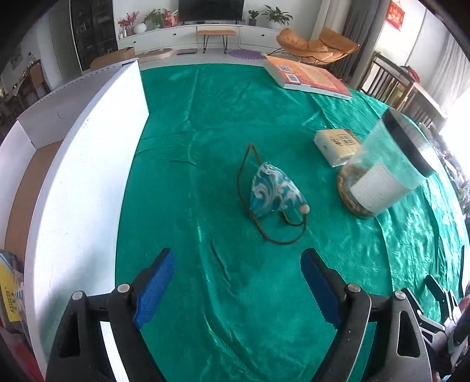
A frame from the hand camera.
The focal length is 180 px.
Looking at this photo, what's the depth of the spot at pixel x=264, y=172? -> 16.3 centimeters.
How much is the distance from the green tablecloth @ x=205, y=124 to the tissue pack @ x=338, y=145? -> 18.9 centimeters.
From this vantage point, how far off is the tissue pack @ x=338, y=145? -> 21.5 centimeters.
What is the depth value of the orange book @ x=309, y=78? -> 32.9 centimeters.
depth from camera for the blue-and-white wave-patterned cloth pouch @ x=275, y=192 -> 15.9 centimeters.
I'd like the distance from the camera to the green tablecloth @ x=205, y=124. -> 23.9 centimeters.
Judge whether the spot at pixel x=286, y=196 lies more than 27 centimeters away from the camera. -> No.
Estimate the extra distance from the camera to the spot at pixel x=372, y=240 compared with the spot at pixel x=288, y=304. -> 3.7 centimeters.
